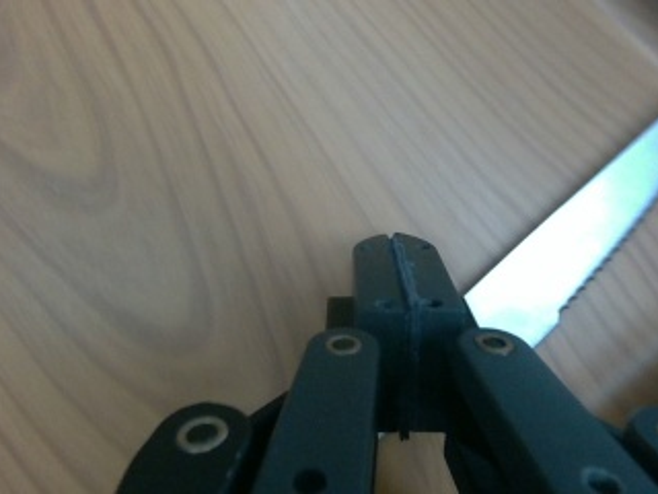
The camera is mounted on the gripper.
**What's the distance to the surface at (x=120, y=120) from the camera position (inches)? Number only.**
4.9

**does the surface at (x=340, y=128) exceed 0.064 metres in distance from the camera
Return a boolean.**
true

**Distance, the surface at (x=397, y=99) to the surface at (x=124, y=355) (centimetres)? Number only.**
9.8

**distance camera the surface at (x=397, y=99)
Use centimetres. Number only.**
11.6

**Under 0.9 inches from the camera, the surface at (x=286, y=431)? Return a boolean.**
false

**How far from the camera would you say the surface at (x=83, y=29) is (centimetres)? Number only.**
12.7

